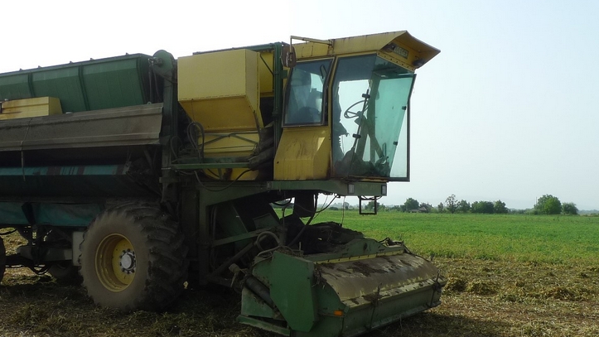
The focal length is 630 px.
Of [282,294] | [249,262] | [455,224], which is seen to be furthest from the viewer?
[455,224]

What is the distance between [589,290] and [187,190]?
7.02 meters

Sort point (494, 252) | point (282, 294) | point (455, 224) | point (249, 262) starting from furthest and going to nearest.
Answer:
point (455, 224), point (494, 252), point (249, 262), point (282, 294)

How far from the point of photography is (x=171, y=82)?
812 centimetres

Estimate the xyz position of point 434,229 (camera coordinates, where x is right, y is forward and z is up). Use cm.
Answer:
(766, 3529, -347)

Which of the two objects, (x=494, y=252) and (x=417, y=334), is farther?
(x=494, y=252)

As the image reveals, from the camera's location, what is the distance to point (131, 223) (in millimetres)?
7760

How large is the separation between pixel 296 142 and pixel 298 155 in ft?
0.56

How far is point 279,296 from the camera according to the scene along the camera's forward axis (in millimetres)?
6441

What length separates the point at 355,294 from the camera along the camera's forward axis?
627 centimetres

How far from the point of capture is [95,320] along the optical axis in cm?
762

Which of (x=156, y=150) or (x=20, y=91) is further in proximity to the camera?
(x=20, y=91)

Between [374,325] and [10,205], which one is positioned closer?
[374,325]

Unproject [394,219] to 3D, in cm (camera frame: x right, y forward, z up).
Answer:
(850, 5565, -458)

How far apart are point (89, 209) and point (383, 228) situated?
3189cm

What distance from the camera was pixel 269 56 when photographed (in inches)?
305

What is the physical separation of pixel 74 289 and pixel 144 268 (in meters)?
3.33

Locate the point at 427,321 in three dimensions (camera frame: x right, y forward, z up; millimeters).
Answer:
(1577, 7642, -1892)

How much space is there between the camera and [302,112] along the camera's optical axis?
7.23 m

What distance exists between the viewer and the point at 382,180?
7727 millimetres

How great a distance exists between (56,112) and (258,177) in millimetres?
3598

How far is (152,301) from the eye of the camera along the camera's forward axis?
7.53 meters

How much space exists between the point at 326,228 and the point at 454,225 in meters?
36.9
